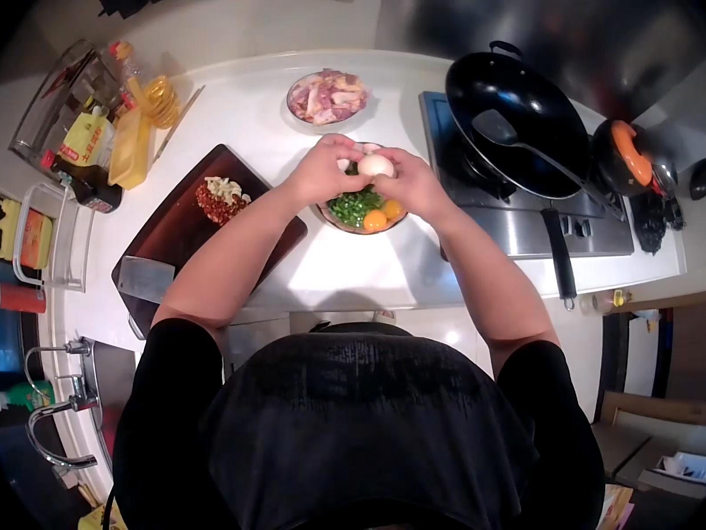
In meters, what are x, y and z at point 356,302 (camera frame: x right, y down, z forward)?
(0.006, 0.064, 0.466)

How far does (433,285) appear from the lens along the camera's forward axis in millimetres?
473

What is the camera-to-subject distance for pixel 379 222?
448 mm

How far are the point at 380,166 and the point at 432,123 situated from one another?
0.947 ft

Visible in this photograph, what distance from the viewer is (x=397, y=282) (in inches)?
18.53

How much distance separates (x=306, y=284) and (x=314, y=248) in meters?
0.067

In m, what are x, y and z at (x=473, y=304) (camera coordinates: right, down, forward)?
(0.143, 0.047, 0.299)

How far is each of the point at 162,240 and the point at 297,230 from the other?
0.930ft

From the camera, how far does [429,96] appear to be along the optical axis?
1.740 ft

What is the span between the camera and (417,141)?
525 millimetres

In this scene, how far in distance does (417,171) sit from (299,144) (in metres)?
0.289

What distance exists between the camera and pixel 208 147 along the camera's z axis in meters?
0.483

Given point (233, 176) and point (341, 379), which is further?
point (233, 176)

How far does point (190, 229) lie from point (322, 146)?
322mm

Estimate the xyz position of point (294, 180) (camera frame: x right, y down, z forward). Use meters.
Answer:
(-0.070, -0.099, 0.308)

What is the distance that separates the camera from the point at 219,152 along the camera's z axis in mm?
482

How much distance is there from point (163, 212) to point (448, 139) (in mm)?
620

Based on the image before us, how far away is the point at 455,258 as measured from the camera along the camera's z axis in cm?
30.2

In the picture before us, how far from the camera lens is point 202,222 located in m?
0.470
